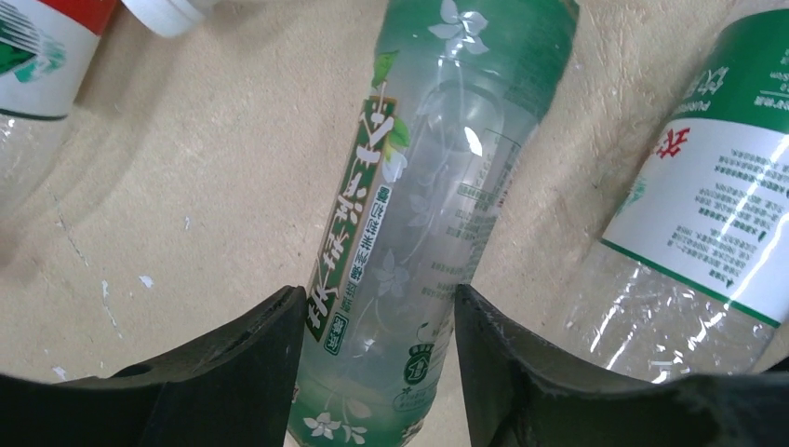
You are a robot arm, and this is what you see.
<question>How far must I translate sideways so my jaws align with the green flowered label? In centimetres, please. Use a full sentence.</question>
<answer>Taken left-right from the claw, the green flowered label is located 1.6 cm to the right.</answer>
